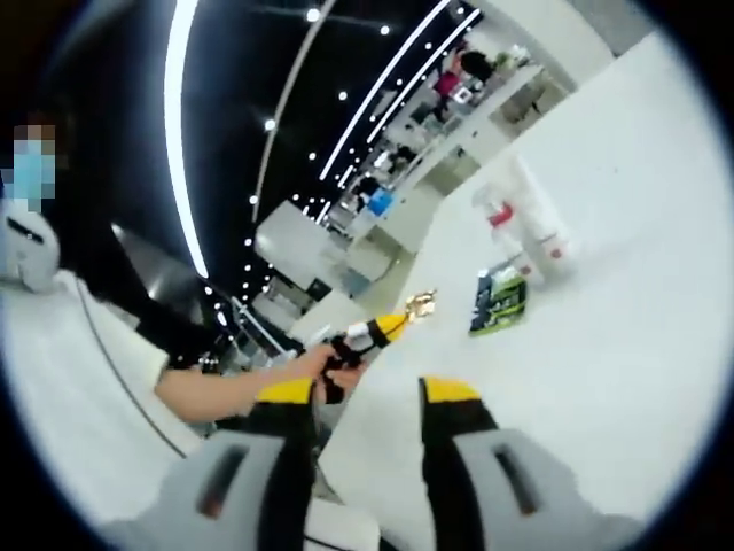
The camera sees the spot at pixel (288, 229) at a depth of 470 centimetres.
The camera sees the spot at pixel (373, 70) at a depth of 334 centimetres.
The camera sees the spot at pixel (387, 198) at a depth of 310 centimetres.
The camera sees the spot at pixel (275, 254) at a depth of 466 centimetres.
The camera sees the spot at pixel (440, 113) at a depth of 301 centimetres.
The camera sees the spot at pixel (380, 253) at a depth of 397 centimetres.
